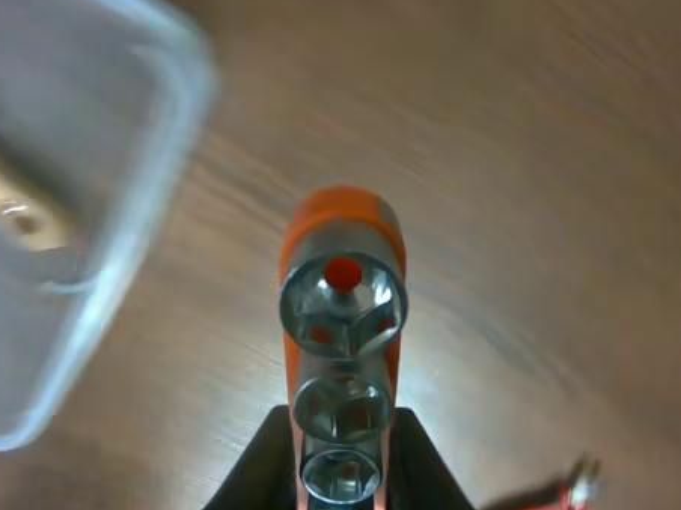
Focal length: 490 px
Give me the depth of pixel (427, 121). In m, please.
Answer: 0.266 m.
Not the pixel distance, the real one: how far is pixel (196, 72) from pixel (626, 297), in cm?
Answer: 28.7 cm.
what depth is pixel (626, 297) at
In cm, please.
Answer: 30.7 cm.
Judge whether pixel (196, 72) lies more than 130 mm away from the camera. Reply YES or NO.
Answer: YES.
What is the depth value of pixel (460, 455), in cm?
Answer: 33.5 cm.
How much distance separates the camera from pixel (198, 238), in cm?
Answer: 27.6 cm.
